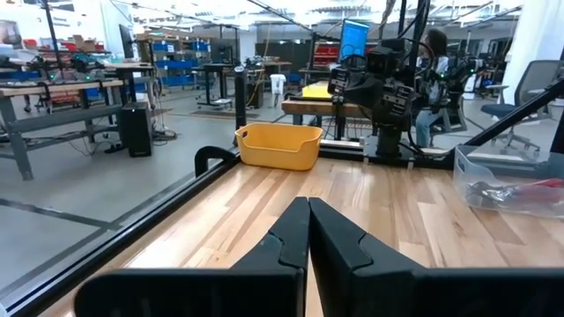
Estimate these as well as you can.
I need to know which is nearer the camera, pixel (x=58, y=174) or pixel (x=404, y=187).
Pixel (x=404, y=187) is closest.
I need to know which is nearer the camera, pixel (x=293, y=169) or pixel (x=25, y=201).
Pixel (x=293, y=169) is closest.
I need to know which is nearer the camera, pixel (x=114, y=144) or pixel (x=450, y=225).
Pixel (x=450, y=225) is closest.
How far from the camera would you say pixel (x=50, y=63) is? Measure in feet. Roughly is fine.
11 feet or so.
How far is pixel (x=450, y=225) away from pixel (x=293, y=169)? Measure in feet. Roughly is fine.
About 1 foot.
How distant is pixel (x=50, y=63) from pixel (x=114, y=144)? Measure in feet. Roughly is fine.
I get 4 feet.
